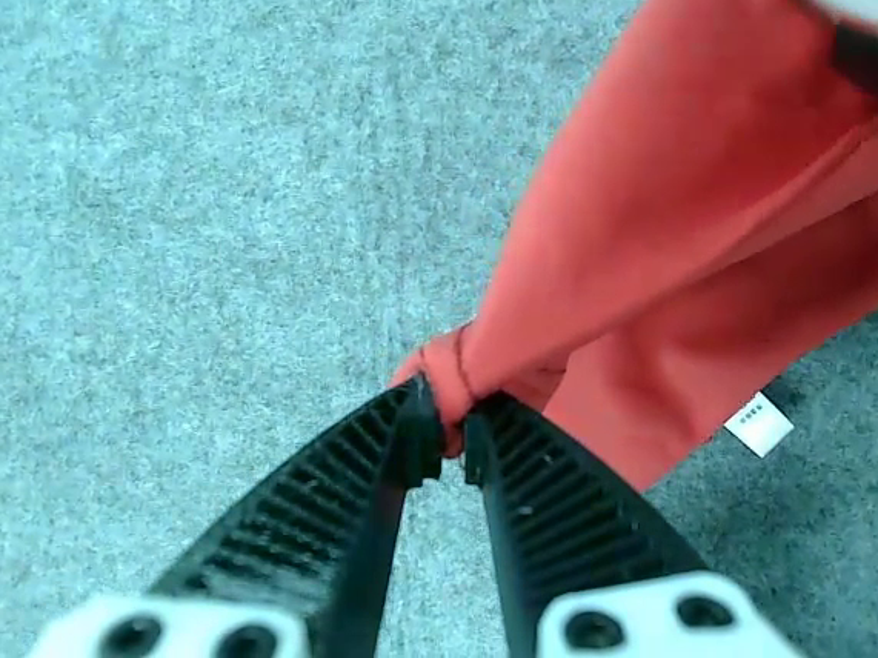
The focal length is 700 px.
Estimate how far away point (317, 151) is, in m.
0.277
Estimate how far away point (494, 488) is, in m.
0.102
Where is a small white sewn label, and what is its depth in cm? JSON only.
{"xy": [757, 426], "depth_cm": 23.0}
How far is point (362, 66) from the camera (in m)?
0.274
